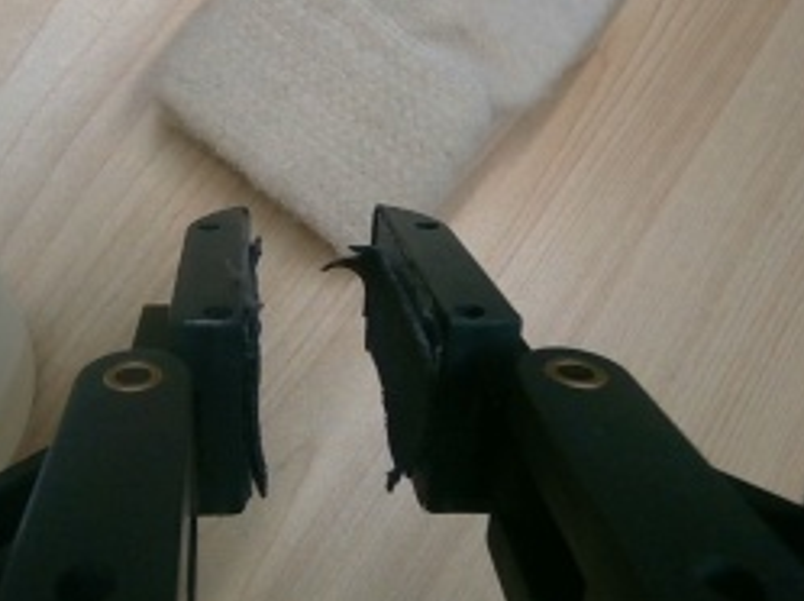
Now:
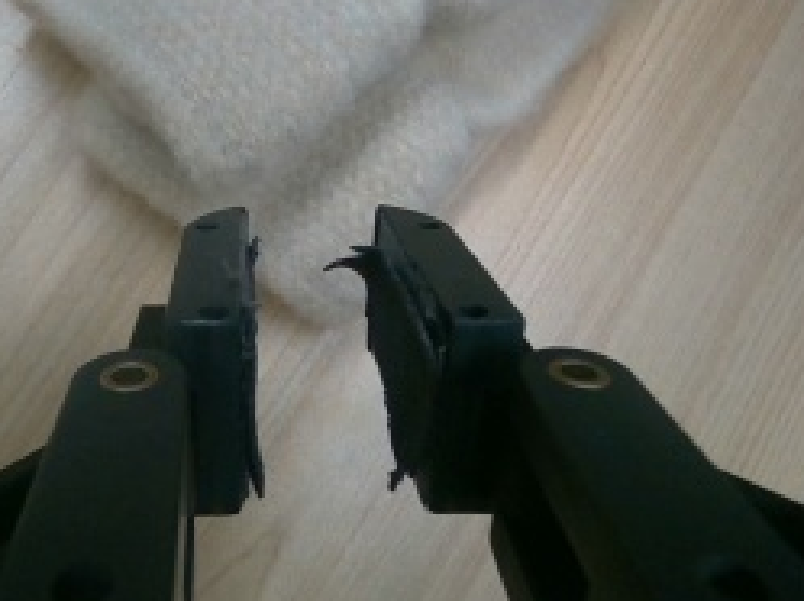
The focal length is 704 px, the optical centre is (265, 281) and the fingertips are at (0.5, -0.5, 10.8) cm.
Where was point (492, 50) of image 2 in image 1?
[512, 41]
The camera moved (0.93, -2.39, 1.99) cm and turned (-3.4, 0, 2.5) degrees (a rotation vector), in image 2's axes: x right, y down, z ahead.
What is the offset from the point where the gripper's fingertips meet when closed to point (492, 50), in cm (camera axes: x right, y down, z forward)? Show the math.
In image 1: (512, 41)
Lens distortion: small
With the camera's turn undone = (512, 41) rotated by (3.4, 0, -2.5) degrees = (506, -18)
Disparity in y = -18 - 50 = -68 px
Pixels from centre = -18 - 281 = -299 px
Depth = (focal length * move down - pixels from centre * move ahead) / disparity = (704 * (-2.39) - (-299) * 1.99) / (-68) = (-1682.56 - (-595.01)) / (-68) = -1087.55 / (-68) = 16.0 cm
Right of the camera = (x - centre x) * depth / focal length = (492 - 265) * 16.0 / 704 = 5.2 cm
Down from the camera = (y - centre y) * depth / focal length = (50 - 281) * 16.0 / 704 = -5.2 cm
Offset = (right, down, depth) - fingertips = (5.2, -5.2, 16.0) - (0.5, -0.5, 10.8) = (4.7, -4.7, 5.2) cm
If I closed now, would that point be between the fingertips? no
